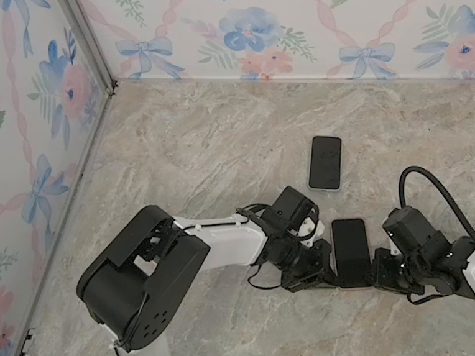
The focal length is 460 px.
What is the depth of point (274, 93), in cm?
121.2
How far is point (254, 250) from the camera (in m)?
0.669
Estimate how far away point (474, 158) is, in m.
1.086
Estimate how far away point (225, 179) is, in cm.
104.7
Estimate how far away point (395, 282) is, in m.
0.794
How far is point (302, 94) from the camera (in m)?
1.212
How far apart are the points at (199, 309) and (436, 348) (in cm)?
43.5
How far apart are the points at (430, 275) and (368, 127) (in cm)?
51.3
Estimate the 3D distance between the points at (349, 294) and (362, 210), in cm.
18.7
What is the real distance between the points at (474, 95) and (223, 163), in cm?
66.6
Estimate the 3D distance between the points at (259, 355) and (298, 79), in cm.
69.7
